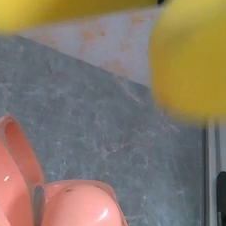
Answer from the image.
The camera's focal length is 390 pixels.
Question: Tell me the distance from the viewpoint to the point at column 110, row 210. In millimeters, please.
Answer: 69 millimeters

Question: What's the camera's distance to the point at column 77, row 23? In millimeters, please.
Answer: 708 millimeters

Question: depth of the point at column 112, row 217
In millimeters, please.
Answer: 69 millimeters

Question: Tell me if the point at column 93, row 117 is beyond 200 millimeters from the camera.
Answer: Yes

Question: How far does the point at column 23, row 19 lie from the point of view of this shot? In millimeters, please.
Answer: 85 millimeters

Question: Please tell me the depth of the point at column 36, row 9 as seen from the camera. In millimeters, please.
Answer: 87 millimeters

